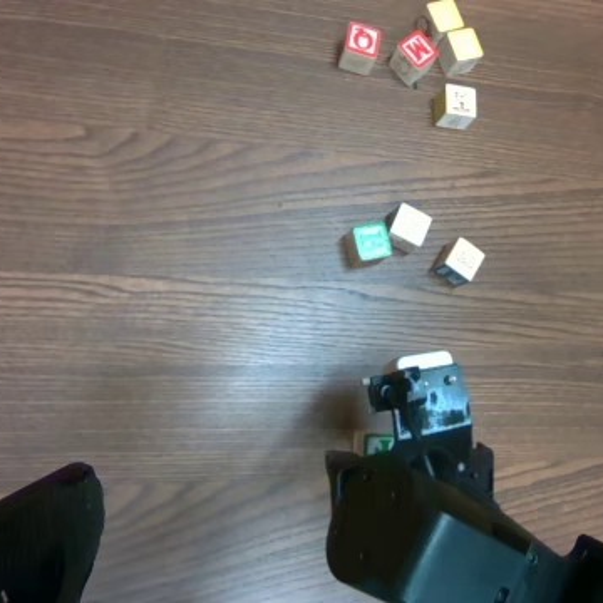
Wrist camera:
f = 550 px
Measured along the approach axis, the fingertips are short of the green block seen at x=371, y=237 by 37 centimeters.
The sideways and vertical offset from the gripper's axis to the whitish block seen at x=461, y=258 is 7 centimeters right and 11 centimeters down.
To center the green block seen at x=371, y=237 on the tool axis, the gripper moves 1 centimeter left and 8 centimeters down.
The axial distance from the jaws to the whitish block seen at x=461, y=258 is 38 centimeters.
